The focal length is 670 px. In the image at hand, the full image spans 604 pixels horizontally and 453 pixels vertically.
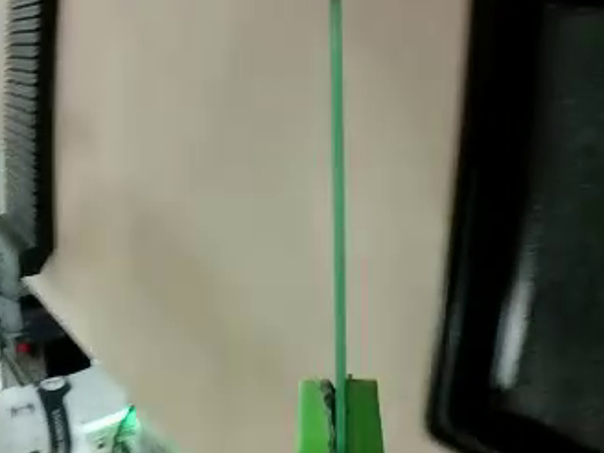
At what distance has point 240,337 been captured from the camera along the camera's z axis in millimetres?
434

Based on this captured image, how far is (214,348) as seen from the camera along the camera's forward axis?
18.41 inches

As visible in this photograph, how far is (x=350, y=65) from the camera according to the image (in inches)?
12.73

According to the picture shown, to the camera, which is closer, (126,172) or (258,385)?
(258,385)

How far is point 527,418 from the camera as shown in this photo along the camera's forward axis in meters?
0.243

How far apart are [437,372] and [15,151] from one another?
2.311 ft

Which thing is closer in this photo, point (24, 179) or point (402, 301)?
point (402, 301)

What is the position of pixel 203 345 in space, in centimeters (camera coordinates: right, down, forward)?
(-7.3, 8.7, 48.0)

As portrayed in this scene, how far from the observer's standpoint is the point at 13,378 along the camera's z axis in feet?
6.814

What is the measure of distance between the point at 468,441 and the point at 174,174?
0.316 metres

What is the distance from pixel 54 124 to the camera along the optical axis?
28.59 inches

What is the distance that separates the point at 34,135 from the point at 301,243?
48.4cm

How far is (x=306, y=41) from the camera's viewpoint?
1.143 feet

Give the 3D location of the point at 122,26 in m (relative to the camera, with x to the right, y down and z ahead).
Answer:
(-0.156, -0.174, 0.545)

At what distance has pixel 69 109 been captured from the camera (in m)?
0.678

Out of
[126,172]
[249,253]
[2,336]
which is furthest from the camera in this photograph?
[2,336]

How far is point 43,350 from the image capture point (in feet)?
8.012

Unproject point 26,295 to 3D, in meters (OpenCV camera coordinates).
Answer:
(-0.924, 0.228, 2.087)

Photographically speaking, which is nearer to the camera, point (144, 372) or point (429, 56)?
point (429, 56)

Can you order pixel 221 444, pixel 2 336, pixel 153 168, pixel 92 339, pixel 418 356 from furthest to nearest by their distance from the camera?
pixel 2 336, pixel 92 339, pixel 153 168, pixel 221 444, pixel 418 356

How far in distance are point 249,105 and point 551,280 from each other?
22.8 centimetres

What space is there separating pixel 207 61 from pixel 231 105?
0.043 metres

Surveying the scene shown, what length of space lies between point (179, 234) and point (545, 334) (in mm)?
317
